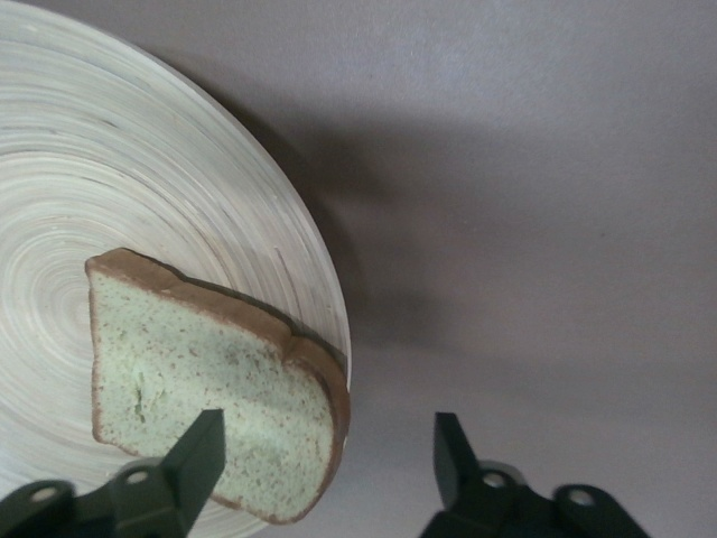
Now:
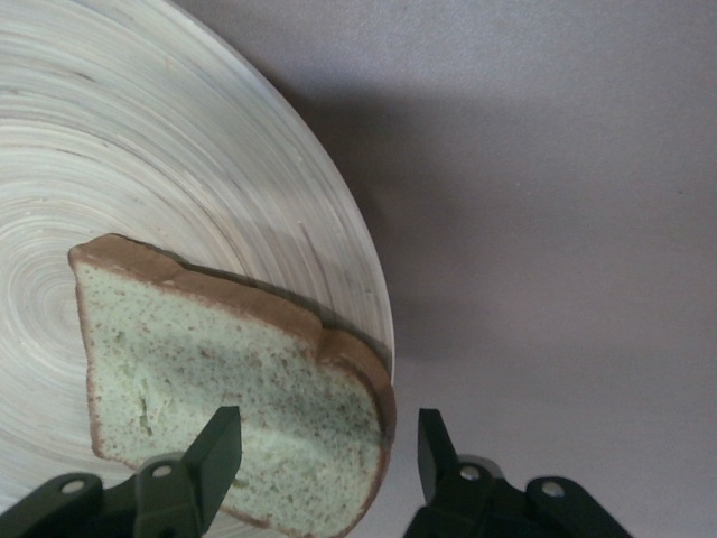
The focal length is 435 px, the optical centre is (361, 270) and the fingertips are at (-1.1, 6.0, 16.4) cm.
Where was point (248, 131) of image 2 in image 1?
[236, 173]
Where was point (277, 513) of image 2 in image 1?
[247, 495]
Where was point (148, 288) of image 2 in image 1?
[149, 295]
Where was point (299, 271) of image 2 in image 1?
[275, 287]
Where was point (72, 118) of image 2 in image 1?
[96, 153]
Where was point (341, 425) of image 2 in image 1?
[301, 418]
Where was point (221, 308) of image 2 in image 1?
[207, 315]
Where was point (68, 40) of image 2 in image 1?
[99, 96]
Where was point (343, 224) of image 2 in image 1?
[309, 251]
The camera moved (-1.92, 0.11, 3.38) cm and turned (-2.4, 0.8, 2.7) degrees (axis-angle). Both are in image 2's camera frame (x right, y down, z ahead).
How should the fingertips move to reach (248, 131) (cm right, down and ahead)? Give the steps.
Match in image 1: (236, 173)
Lens distortion: small
With the camera's turn undone = (236, 173) rotated by (2.4, -0.8, -2.7) degrees = (223, 159)
Shift in y = 159 − 131 = 28 px
Pixels from centre = 159 − 270 = -111 px
Depth = (focal length × move down − pixels from centre × move ahead) / shift = (435 × 0.11 − (-111) × 3.38) / 28 = (47.85 − (-375.18)) / 28 = 423.03 / 28 = 15.1 cm
Right of the camera = (x − centre x) × depth / focal length = (248 − 361) × 15.1 / 435 = -3.9 cm
Down from the camera = (y − centre y) × depth / focal length = (131 − 270) × 15.1 / 435 = -4.8 cm
Offset = (right, down, depth) − fingertips = (-3.9, -4.8, 15.1) − (-1.1, 6.0, 16.4) = (-2.8, -10.8, -1.3) cm
Between the fingers? no
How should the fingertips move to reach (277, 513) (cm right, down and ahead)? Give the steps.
Match in image 1: (247, 495)
Lens distortion: small
With the camera's turn undone = (247, 495) rotated by (2.4, -0.8, -2.7) degrees = (253, 478)
Shift in y = 478 − 513 = -35 px
Pixels from centre = 478 − 270 = 208 px
Depth = (focal length × move down − pixels from centre × move ahead) / shift = (435 × 0.11 − 208 × 3.38) / (-35) = (47.85 − 703.04) / (-35) = -655.19 / (-35) = 18.7 cm
Right of the camera ≈ -3.7 cm
Down from the camera ≈ 10.6 cm
Offset = (right, down, depth) − fingertips = (-3.7, 10.6, 18.7) − (-1.1, 6.0, 16.4) = (-2.6, 4.6, 2.3) cm
Between the fingers? no
